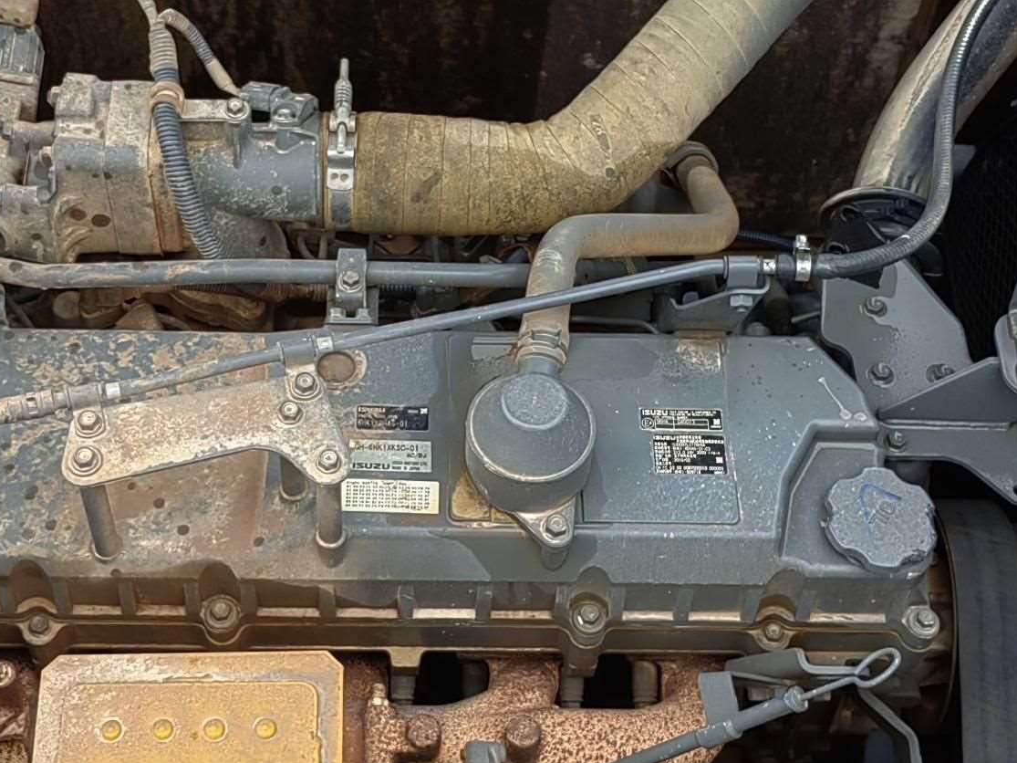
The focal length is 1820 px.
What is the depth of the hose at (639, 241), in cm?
135.0
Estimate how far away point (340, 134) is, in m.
1.436
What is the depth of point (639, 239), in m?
1.308
